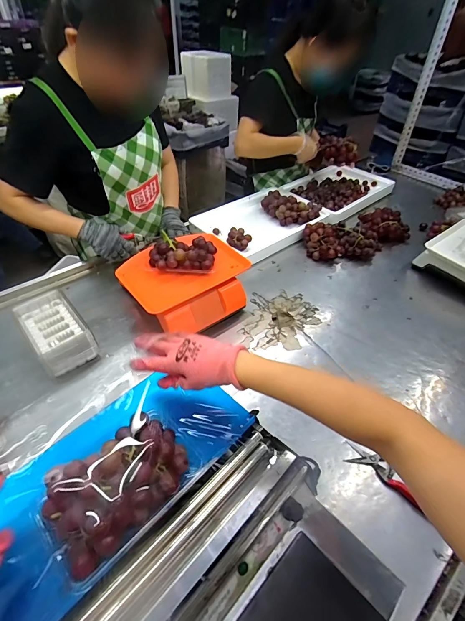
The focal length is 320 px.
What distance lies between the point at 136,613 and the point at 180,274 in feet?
2.04

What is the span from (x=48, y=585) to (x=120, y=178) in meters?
0.84

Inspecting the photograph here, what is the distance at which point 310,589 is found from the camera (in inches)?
15.40

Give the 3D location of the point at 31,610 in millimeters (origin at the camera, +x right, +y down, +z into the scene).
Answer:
(-198, 295, 317)

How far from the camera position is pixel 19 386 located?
715 mm

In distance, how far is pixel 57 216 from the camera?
2.776 feet

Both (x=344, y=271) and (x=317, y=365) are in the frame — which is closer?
(x=317, y=365)

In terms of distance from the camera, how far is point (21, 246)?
231.1cm

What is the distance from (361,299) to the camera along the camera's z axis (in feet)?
3.14

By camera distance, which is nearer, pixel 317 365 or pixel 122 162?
pixel 317 365

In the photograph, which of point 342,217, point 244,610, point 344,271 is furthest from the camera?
point 342,217

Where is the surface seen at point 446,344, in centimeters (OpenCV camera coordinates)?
(55.0, 8.7, 82.8)

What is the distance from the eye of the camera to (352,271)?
3.482ft

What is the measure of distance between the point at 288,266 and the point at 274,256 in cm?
6.0

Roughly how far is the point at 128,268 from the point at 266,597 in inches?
26.58

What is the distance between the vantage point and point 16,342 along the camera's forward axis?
775 mm

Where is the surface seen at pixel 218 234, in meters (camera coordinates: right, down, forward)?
(-0.050, -0.275, 1.163)

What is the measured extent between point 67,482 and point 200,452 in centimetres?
15.9

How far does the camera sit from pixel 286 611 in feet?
1.23

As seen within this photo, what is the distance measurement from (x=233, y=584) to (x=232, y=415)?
7.56 inches

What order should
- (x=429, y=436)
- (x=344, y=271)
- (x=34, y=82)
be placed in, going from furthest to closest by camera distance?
(x=344, y=271) → (x=34, y=82) → (x=429, y=436)

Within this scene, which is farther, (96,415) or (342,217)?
(342,217)

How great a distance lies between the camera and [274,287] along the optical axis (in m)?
0.98
